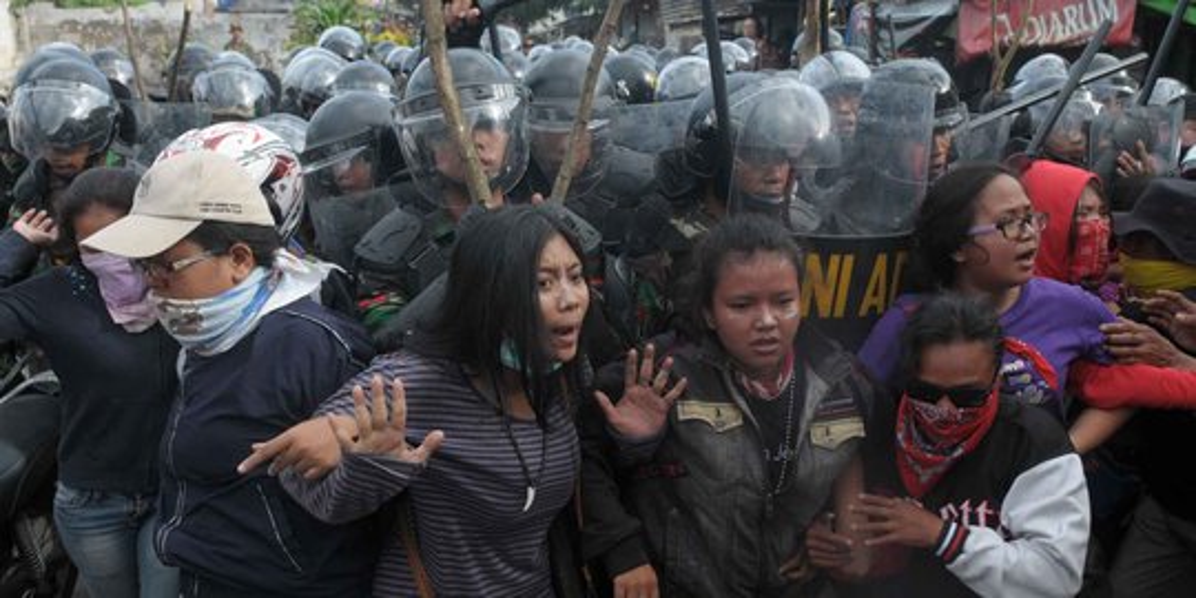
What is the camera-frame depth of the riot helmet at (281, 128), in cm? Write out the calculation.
Edges: (258, 117), (303, 151)
Physical size across the view ≈ 24.8 cm
Apparent size = √((303 - 258)² + (151 - 117)²) = 56 px
Focal length ≈ 1040 px
Distance = focal length × physical size / apparent size = 1040 × 24.8 / 56 = 460.6 cm
